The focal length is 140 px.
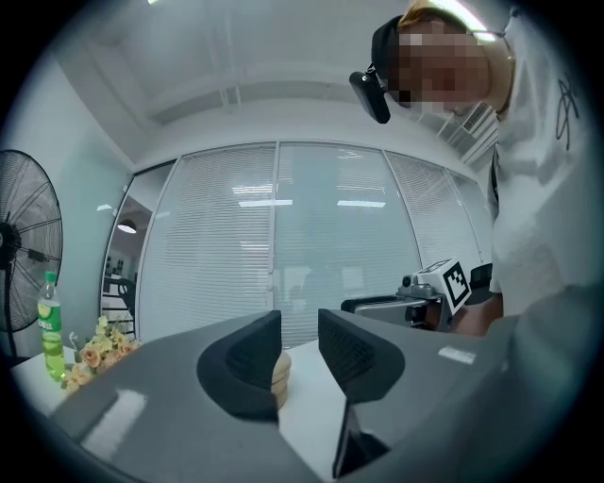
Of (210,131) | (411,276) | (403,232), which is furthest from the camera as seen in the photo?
(210,131)

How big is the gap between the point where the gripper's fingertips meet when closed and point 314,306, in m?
0.735

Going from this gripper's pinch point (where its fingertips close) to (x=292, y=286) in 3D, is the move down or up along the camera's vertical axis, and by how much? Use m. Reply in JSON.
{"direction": "down", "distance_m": 0.205}

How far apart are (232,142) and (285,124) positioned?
0.592 meters

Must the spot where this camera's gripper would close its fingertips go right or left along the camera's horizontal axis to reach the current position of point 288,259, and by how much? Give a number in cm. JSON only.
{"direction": "left", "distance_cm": 8.9}

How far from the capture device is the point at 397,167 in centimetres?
119.6

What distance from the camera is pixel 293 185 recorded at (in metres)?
1.022

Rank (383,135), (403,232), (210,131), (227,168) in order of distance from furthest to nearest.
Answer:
1. (383,135)
2. (210,131)
3. (227,168)
4. (403,232)

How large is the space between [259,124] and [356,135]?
3.509 feet

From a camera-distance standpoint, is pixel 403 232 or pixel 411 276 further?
pixel 403 232

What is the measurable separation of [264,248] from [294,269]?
0.226 meters

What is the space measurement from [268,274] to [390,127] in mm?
2346

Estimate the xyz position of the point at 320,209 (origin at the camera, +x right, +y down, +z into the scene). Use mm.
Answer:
(129, -221, 965)

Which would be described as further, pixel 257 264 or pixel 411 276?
pixel 257 264

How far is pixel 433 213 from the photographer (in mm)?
1045

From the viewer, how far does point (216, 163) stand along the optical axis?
3.609 ft

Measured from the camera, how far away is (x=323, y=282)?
81.5 centimetres

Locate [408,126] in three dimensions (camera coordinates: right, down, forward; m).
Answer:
(1.681, -1.822, 1.559)

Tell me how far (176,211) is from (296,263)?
3.522ft

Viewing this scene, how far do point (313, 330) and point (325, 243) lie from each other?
523 millimetres

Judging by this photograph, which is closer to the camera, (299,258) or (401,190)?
(299,258)

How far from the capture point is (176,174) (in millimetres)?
1054

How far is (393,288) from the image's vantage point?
82.1cm

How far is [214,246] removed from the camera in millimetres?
858

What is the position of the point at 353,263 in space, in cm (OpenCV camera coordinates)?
(32.5, 13.8, 86.0)

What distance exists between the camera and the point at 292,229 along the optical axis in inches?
35.79

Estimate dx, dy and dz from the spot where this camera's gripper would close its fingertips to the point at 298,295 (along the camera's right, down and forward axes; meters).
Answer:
(-0.026, 0.257, 0.675)
